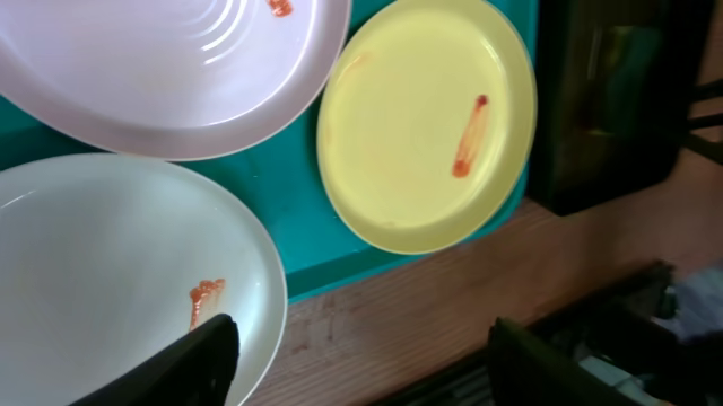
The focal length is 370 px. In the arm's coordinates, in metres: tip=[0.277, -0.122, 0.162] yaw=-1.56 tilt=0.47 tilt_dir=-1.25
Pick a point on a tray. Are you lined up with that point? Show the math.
Tray: pixel (267, 174)
Where the gripper would land: (249, 183)
Gap right in the picture ≈ 0.011 m
Gap up in the picture ≈ 0.005 m
Picture right, in the arm's axes = (cos(yaw), sin(yaw)) = (cos(-1.56), sin(-1.56)) = (0.011, -1.000)
Picture up, in the arm's axes = (-sin(yaw), cos(yaw)) = (1.000, 0.011)
Move = gap right × picture right + gap up × picture up = 0.011 × (0.011, -1.000) + 0.005 × (1.000, 0.011) = (0.005, -0.011) m
Target = tip + move = (0.277, -0.122) + (0.005, -0.011) = (0.282, -0.133) m
Distance to move = √(0.005² + (-0.011)²) = 0.012 m
Lined up (within 0.02 m)? 0.012 < 0.02, so yes
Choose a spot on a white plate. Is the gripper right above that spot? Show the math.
White plate: pixel (124, 229)
Where the gripper would land: (249, 183)
Gap right in the picture ≈ -0.073 m
Gap up in the picture ≈ -0.019 m
Picture right, in the arm's axes = (cos(yaw), sin(yaw)) = (cos(-1.56), sin(-1.56)) = (0.011, -1.000)
Picture up, in the arm's axes = (-sin(yaw), cos(yaw)) = (1.000, 0.011)
Move = gap right × picture right + gap up × picture up = -0.073 × (0.011, -1.000) + (-0.019) × (1.000, 0.011) = (-0.020, 0.073) m
Target = tip + move = (0.277, -0.122) + (-0.020, 0.073) = (0.257, -0.049) m
Distance to move = √((-0.020)² + 0.073²) = 0.076 m
Lined up (within 0.02 m)? 0.076 ≥ 0.02, so no
